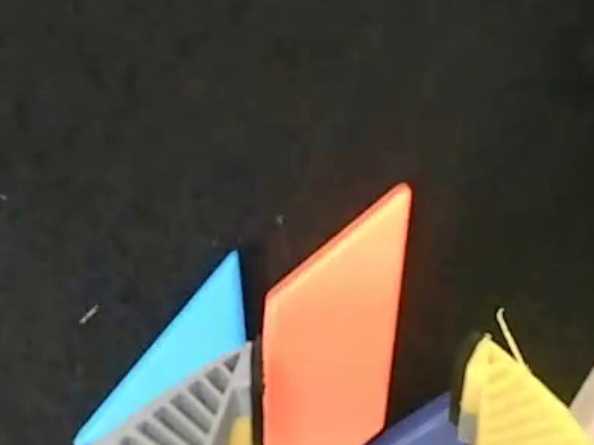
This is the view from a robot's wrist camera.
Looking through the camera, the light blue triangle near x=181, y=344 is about 0.13 meters away.
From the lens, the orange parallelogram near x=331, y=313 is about 0.13 meters away.
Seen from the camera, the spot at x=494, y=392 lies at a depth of 0.11 meters.
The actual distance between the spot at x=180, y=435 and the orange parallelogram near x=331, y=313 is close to 0.04 meters.
